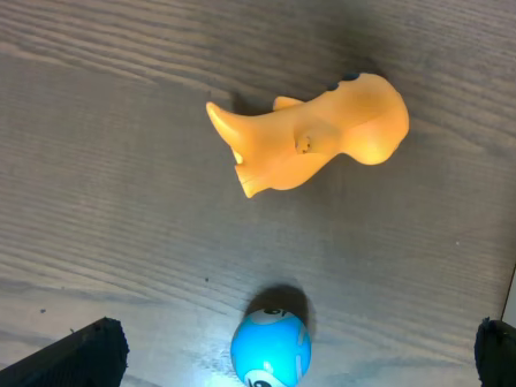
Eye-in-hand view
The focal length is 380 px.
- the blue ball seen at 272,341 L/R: left
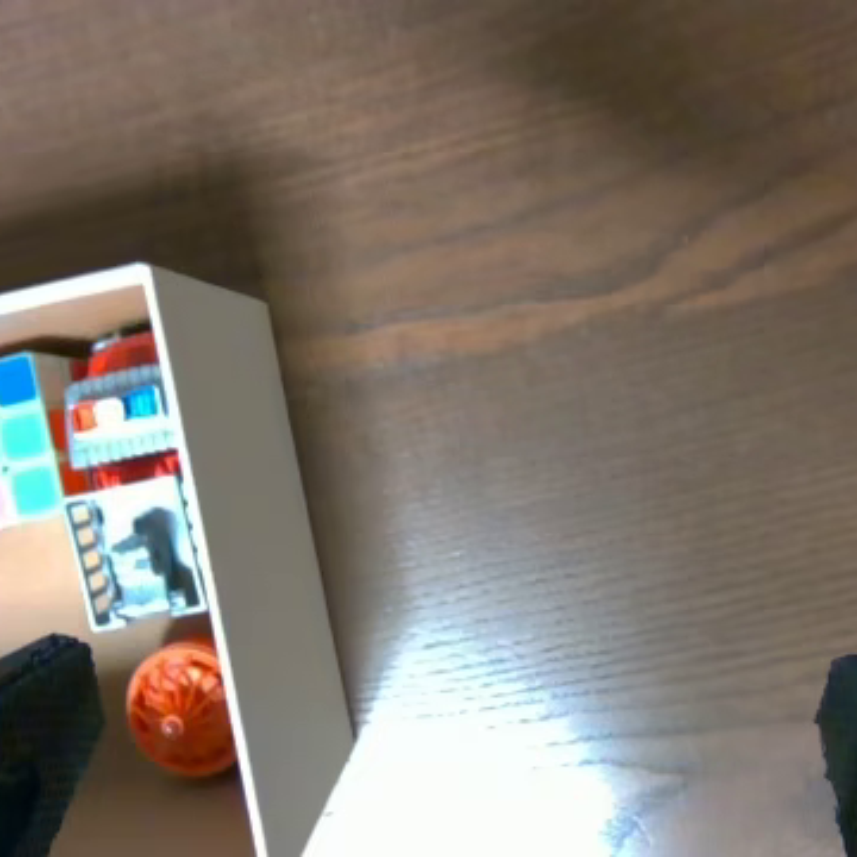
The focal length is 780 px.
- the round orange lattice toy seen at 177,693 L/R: left
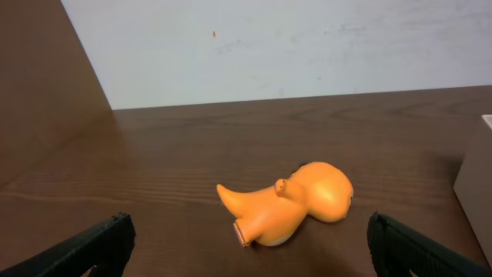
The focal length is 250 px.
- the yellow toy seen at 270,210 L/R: right
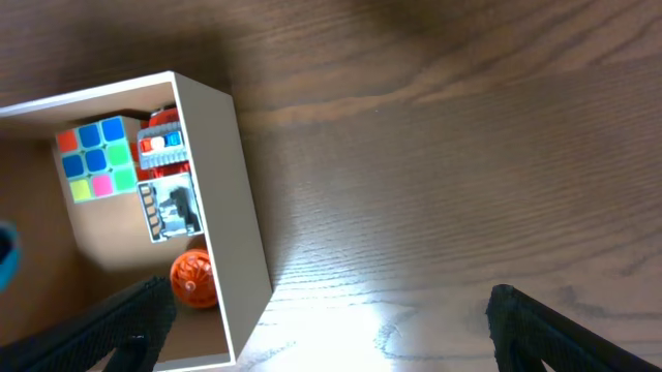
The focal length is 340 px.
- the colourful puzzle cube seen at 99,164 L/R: left
